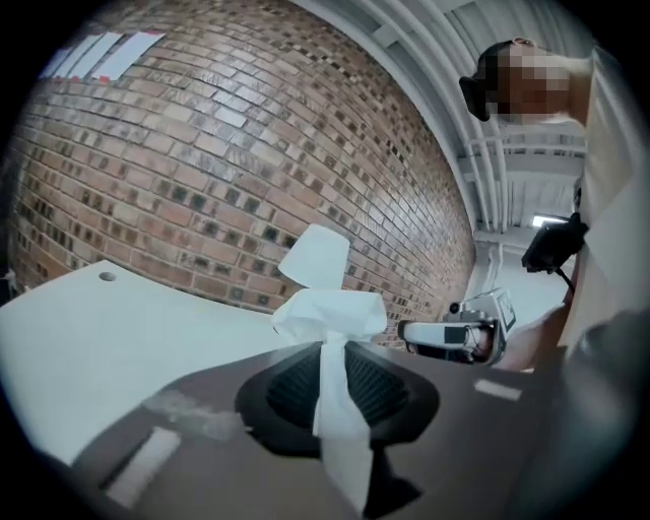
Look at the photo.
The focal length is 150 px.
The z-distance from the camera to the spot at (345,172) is 60.4 centimetres.
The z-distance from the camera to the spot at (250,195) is 44.9 centimetres.
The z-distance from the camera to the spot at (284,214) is 52.3 centimetres.
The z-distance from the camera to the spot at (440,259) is 129.4 centimetres.
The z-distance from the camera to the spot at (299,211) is 54.7 centimetres.
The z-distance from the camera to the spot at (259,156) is 43.0 centimetres.
